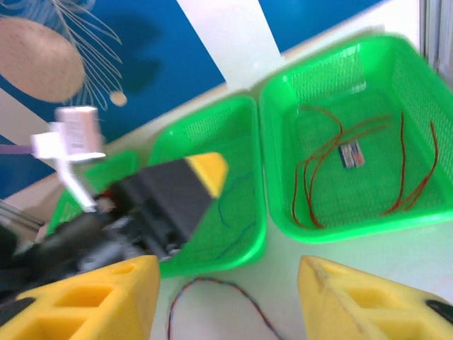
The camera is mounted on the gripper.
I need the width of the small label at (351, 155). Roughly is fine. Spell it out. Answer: four centimetres
